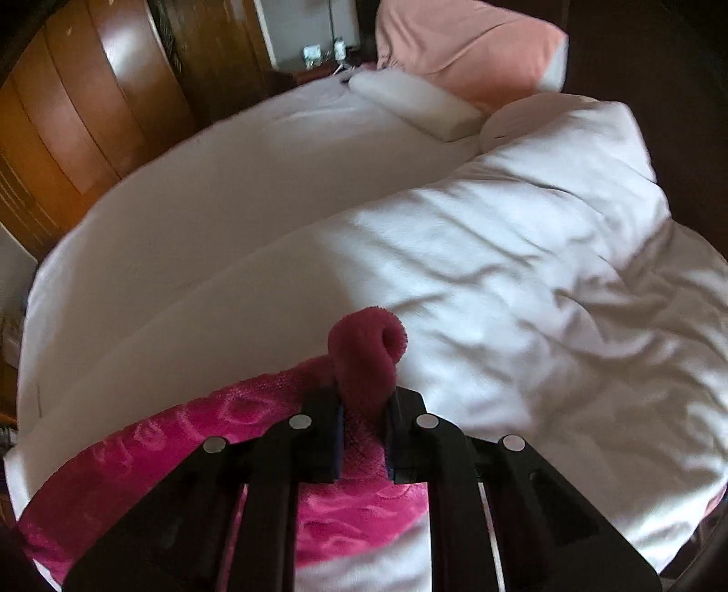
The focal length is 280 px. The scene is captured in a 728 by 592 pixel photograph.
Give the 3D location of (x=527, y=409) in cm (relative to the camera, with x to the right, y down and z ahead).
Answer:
(16.1, 10.8, 22.5)

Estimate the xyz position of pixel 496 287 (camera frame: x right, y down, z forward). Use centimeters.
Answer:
(13.6, -1.1, 26.5)

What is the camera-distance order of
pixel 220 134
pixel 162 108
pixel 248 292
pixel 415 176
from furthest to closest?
pixel 162 108 > pixel 220 134 > pixel 415 176 > pixel 248 292

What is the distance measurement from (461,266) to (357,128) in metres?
0.638

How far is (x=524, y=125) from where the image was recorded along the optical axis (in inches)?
15.34

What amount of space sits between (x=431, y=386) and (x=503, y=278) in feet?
0.446

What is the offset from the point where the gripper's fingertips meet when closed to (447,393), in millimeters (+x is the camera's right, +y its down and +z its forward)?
(73, 47, 102)

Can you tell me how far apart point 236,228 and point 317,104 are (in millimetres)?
623

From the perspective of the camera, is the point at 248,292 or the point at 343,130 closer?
the point at 248,292

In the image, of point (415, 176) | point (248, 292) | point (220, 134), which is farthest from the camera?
point (220, 134)

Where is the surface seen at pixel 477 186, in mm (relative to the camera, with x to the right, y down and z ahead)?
(144, -139, 312)

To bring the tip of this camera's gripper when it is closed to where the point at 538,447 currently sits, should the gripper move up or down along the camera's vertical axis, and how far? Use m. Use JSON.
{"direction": "down", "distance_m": 0.107}

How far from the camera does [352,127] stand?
711 millimetres

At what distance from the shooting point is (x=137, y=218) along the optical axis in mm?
644

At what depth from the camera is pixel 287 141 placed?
0.713m

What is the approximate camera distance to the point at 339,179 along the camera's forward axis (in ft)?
1.974

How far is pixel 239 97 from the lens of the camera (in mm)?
2136

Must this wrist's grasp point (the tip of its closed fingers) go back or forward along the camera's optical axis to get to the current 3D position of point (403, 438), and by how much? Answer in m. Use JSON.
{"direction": "back", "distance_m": 0.058}

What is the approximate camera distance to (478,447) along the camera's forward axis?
6.7 cm

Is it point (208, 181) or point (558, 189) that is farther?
point (208, 181)

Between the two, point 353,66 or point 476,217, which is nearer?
point 476,217

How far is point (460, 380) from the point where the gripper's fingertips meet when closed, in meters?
0.143

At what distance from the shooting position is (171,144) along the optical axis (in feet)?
5.160

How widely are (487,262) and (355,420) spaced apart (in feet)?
0.802

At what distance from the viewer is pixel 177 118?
145.1 cm

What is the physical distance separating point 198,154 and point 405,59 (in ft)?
2.596

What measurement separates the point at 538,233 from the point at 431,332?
194 mm
